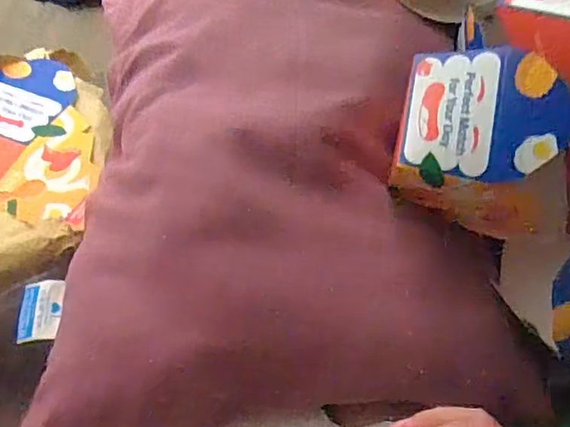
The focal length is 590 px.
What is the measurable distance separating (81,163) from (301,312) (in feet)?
0.894

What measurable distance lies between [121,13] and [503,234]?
0.465 metres

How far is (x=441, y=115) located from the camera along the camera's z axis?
1.397 feet

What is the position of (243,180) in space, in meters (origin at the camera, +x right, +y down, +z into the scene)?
(-0.032, -0.026, 0.456)

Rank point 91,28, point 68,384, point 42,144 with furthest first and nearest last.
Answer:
point 91,28
point 42,144
point 68,384

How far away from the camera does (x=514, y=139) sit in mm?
413

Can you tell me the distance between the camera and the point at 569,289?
0.448 meters

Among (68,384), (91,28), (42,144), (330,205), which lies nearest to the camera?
(68,384)

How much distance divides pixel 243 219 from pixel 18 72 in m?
0.353

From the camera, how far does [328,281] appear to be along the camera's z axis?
0.467 m

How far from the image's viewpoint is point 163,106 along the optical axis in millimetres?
476

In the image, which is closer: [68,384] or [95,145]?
[68,384]

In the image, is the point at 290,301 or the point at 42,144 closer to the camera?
the point at 290,301

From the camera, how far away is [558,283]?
0.453 metres

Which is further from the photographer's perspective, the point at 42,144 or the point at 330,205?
the point at 42,144

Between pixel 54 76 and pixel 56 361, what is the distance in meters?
0.340

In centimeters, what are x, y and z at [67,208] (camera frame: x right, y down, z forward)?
(-20.0, -0.5, 54.3)

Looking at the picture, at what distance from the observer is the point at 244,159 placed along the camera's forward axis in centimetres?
46.1

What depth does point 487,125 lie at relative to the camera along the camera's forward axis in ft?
1.369

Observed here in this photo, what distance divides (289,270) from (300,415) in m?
0.111

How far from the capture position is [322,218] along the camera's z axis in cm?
47.0

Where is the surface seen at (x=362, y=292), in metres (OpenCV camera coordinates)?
(0.062, 0.063, 0.470)

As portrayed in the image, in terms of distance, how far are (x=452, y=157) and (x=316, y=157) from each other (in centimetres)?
10.9
